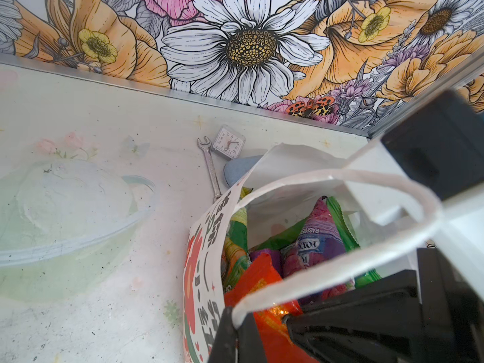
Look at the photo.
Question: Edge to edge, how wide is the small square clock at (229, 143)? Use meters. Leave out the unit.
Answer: 0.058

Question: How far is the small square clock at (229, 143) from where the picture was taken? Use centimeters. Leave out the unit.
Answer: 47.5

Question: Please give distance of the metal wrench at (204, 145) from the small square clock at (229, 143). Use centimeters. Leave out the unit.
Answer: 5.2

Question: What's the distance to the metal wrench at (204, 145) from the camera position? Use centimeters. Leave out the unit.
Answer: 46.9

